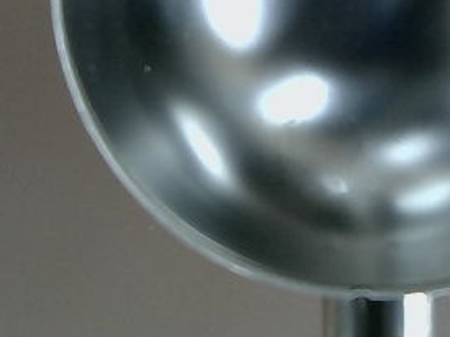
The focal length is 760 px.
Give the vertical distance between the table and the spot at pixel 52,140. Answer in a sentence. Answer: It's 0.0 inches up.
